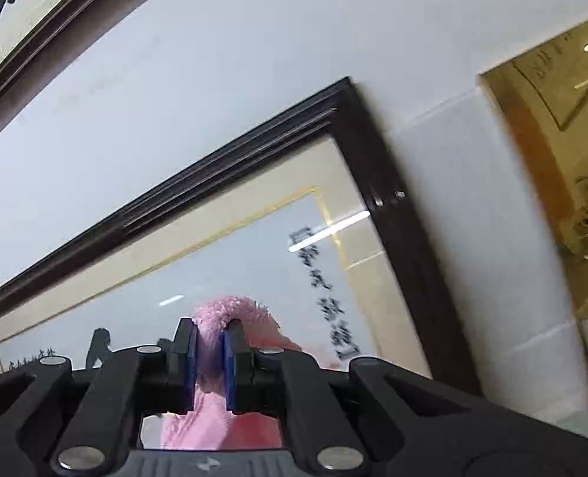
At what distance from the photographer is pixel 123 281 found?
0.579m

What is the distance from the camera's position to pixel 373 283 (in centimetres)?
46.4

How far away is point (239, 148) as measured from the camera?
0.501 metres

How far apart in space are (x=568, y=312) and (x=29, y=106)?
82.7 centimetres

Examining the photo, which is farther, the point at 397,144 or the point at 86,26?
the point at 86,26

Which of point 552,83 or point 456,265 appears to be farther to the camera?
point 456,265

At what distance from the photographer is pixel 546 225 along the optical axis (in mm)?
412

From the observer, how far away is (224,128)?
519 millimetres

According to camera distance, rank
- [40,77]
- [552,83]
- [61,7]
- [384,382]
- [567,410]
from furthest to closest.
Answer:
[40,77] > [61,7] > [567,410] > [552,83] > [384,382]

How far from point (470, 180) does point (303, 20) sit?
26.3 centimetres

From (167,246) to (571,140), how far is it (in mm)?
504

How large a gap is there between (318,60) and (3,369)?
77.8 centimetres

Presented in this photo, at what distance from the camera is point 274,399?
0.091 m

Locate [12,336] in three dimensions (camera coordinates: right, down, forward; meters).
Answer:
(-0.512, 0.188, 0.673)

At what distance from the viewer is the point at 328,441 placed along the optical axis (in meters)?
0.062

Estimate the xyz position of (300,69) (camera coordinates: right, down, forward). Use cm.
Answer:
(1.3, -19.6, 48.4)

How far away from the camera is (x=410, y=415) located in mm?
68

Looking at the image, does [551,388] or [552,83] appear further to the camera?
[551,388]

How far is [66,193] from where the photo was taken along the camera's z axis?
1.972 ft

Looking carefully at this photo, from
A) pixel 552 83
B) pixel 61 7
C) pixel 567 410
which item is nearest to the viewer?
pixel 552 83

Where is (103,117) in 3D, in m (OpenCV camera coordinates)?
(-0.266, -0.173, 0.561)

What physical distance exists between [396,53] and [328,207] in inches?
7.52

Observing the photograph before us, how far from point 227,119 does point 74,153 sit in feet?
0.833
